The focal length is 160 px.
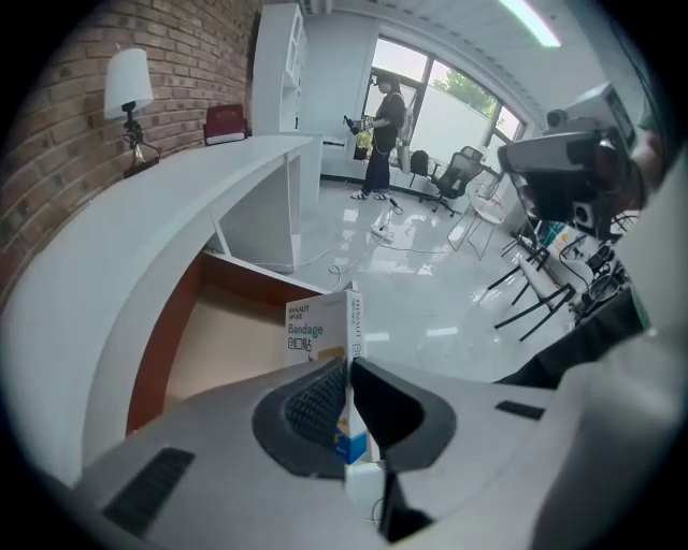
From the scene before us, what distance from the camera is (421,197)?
2.588 meters

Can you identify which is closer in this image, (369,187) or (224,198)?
(224,198)

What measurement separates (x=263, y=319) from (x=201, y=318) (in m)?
0.124

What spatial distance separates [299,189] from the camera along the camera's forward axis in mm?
908

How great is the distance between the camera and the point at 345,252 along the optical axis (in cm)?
122.9

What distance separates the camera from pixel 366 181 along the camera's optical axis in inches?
80.66

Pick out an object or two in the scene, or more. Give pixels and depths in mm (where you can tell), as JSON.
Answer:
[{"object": "bandage box", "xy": [319, 329], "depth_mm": 123}, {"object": "open drawer", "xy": [214, 344], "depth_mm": 228}, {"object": "white table", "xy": [161, 215]}]

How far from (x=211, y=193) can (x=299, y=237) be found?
1.089 metres

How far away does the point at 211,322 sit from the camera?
0.244 meters

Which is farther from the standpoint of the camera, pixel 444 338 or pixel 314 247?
pixel 314 247

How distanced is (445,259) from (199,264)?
171.1 cm

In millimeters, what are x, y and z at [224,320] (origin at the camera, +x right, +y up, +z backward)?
(-236, -86, -261)

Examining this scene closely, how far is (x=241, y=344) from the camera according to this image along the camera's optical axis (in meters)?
0.257

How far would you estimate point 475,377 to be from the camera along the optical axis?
694mm

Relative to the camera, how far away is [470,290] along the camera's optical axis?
1.179 metres

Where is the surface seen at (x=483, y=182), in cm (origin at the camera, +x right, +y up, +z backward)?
(286.8, 199.3, -251.2)

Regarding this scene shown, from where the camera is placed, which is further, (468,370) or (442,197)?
(442,197)

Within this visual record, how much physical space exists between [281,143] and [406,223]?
5.416 ft
